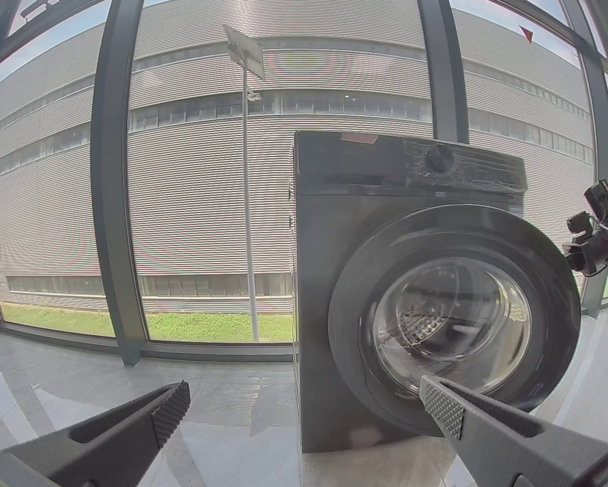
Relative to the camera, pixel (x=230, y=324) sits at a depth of 112 cm.
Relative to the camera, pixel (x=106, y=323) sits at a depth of 108 cm.
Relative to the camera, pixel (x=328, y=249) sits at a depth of 48 cm.
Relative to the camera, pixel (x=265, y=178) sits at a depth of 102 cm.
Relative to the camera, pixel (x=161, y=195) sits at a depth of 101 cm.
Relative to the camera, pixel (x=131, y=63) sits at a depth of 89 cm.
